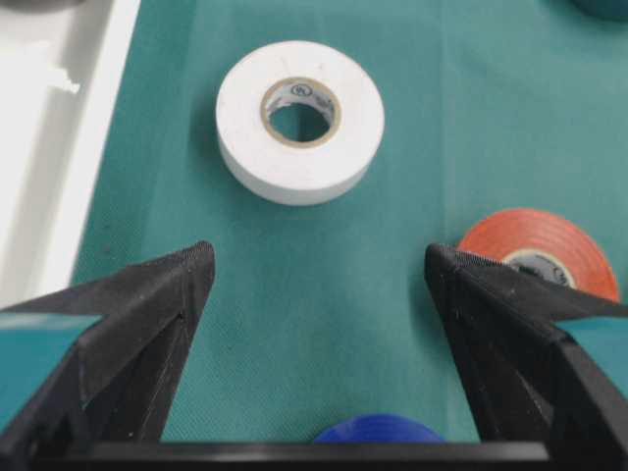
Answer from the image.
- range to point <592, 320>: 10 cm
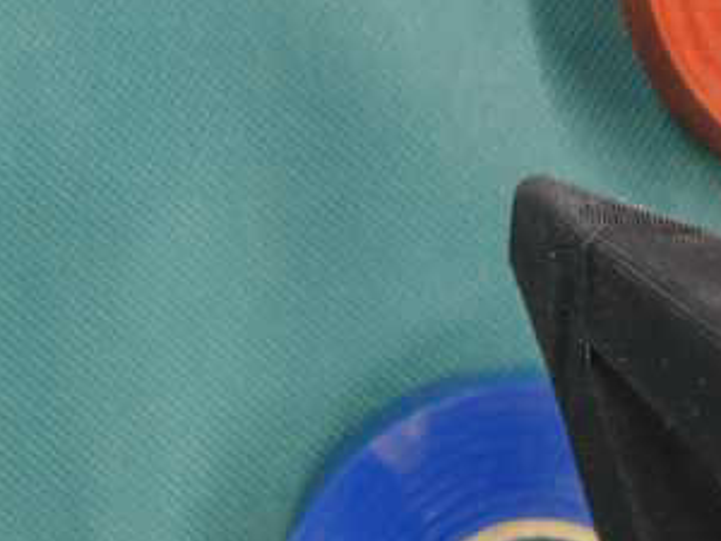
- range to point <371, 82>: 23 cm
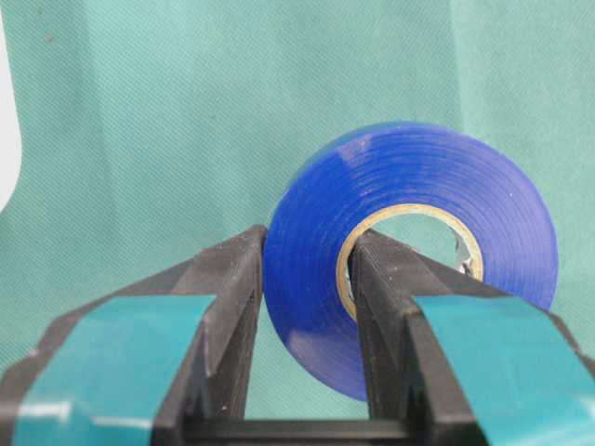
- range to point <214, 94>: 23 cm
